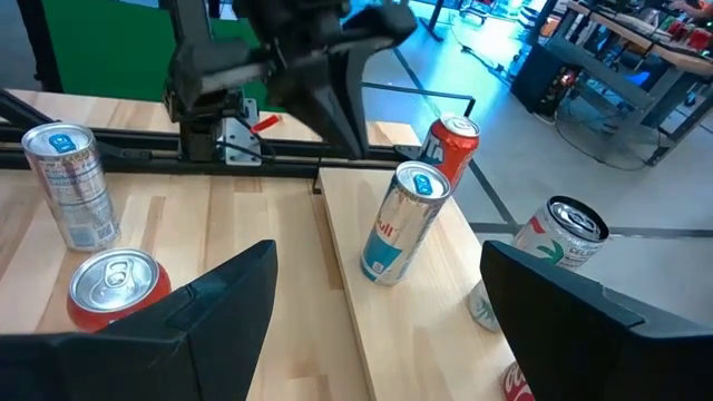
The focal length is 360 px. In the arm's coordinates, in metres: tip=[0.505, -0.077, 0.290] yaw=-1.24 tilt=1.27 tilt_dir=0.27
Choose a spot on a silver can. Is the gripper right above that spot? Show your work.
Silver can: at (58, 143)
Where the gripper would land: below the picture
Offset right in the picture ≈ -0.253 m
Offset up in the picture ≈ 0.206 m
Picture right, in the arm's axes = (cos(yaw), sin(yaw)) = (cos(-1.24), sin(-1.24)) = (0.325, -0.946)
Picture up, in the arm's axes = (-sin(yaw), cos(yaw)) = (0.946, 0.325)
Move = offset right × picture right + offset up × picture up = -0.253 × (0.325, -0.946) + 0.206 × (0.946, 0.325) = (0.113, 0.306) m
New position = tip + move = (0.505, -0.077) + (0.113, 0.306) = (0.618, 0.229) m
Distance to move = √(0.113² + 0.306²) = 0.326 m
Lined up (within 0.02 m)? 0.326 ≥ 0.02, so no
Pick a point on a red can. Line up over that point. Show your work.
Red can: at (119, 282)
Where the gripper would land: below the picture
Offset right in the picture ≈ -0.147 m
Offset up in the picture ≈ 0.087 m
Picture right, in the arm's axes = (cos(yaw), sin(yaw)) = (cos(-1.24), sin(-1.24)) = (0.325, -0.946)
Picture up, in the arm's axes = (-sin(yaw), cos(yaw)) = (0.946, 0.325)
Move = offset right × picture right + offset up × picture up = -0.147 × (0.325, -0.946) + 0.087 × (0.946, 0.325) = (0.035, 0.167) m
New position = tip + move = (0.505, -0.077) + (0.035, 0.167) = (0.540, 0.090) m
Distance to move = √(0.035² + 0.167²) = 0.171 m
Lined up before the move (within 0.02 m)? 0.171 ≥ 0.02, so no
